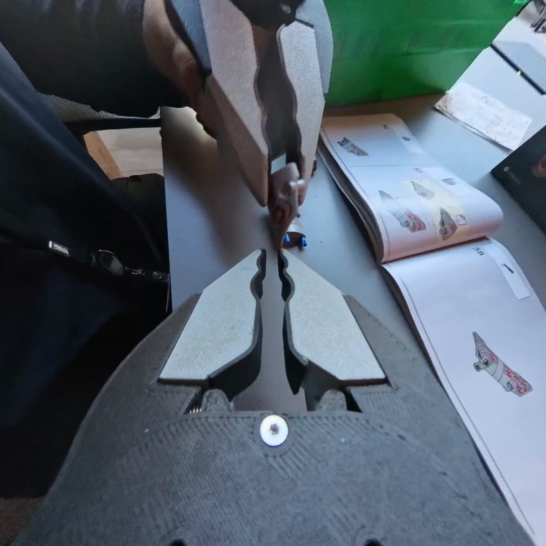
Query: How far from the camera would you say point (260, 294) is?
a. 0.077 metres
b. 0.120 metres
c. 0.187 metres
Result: b
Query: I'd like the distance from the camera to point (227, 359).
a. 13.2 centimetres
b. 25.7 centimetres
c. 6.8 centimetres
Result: c
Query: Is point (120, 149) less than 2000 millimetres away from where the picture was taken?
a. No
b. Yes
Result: b
